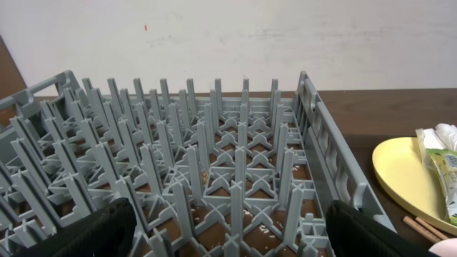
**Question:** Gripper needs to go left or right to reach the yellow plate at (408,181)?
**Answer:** right

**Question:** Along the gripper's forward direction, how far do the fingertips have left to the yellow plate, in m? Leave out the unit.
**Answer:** 0.185

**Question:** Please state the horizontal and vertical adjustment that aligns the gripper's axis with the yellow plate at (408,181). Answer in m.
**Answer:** 0.249 to the right, 0.134 down

